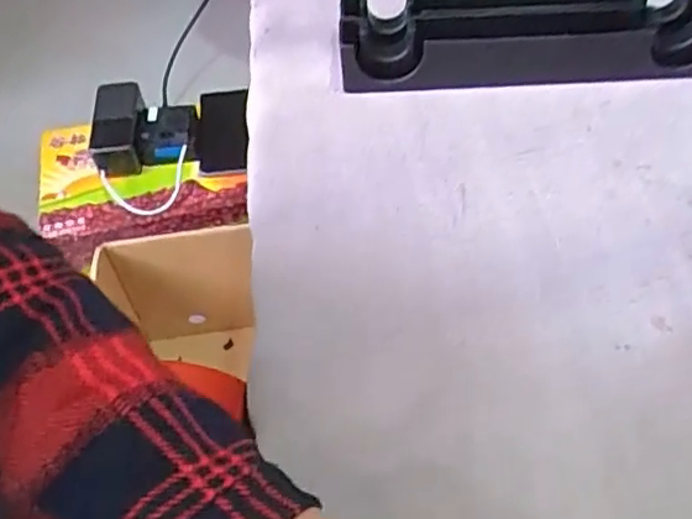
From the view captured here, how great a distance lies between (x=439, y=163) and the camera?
13.75 inches

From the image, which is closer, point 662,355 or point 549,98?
point 662,355

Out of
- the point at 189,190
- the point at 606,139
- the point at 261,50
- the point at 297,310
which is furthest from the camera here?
the point at 189,190

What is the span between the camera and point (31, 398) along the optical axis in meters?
0.198

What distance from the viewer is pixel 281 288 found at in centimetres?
31.7

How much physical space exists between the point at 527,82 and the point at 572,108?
3.2 centimetres

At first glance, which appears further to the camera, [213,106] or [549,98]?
[213,106]

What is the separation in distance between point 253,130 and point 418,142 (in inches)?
3.36

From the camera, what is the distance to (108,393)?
20.1 cm

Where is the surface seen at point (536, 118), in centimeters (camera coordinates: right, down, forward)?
(9.8, -7.3, 37.2)

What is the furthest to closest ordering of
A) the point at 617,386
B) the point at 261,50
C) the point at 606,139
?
the point at 261,50
the point at 606,139
the point at 617,386

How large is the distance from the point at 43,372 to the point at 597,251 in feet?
0.724

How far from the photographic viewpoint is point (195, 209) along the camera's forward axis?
923 millimetres

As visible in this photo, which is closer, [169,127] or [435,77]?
[435,77]

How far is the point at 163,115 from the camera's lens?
98.5 centimetres

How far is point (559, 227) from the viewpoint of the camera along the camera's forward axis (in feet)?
1.042

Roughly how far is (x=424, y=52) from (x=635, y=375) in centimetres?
19.0

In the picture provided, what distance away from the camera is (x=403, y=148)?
359 mm

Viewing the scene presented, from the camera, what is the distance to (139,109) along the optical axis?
1.012 m

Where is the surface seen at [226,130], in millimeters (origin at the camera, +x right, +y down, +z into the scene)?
(-162, -175, 997)

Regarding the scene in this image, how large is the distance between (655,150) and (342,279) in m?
0.165

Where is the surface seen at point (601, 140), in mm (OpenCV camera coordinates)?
(125, -58, 352)

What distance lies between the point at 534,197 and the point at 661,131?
83 mm
